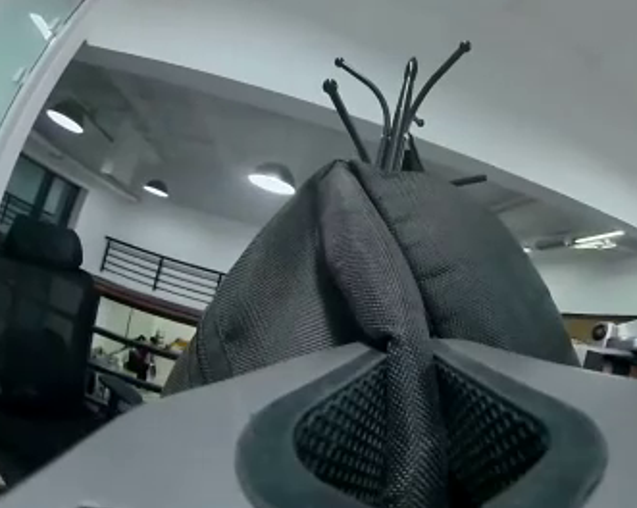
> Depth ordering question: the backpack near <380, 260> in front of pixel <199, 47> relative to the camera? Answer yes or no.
yes
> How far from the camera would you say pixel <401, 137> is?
48 cm
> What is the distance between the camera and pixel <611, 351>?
18 cm
